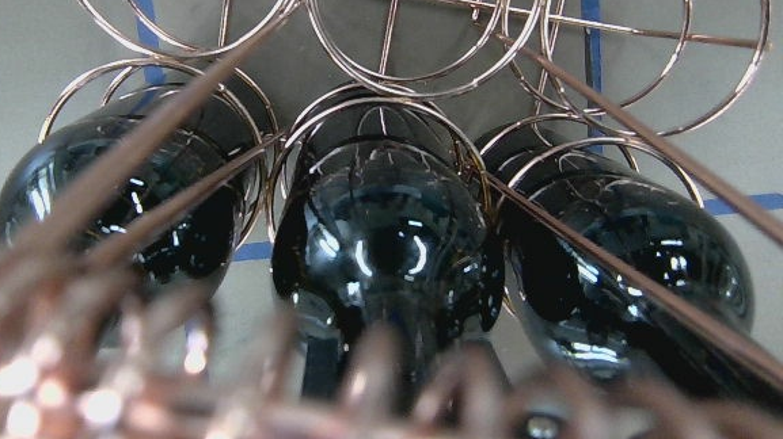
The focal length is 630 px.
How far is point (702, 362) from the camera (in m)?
0.156
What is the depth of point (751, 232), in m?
0.366
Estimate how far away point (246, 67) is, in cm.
34.2
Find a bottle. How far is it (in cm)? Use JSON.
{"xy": [368, 268], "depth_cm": 16.5}
